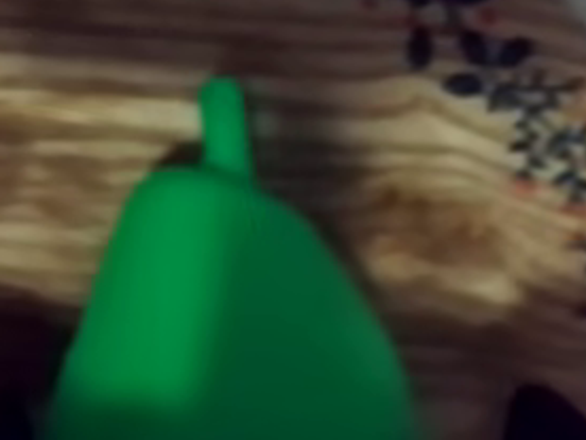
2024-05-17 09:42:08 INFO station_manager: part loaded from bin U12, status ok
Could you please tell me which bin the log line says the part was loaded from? Bin U12
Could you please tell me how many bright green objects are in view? Just one
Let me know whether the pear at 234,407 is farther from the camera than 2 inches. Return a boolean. True
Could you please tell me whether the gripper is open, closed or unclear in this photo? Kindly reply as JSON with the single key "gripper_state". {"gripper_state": "unclear"}
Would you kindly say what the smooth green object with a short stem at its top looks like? A pear shape
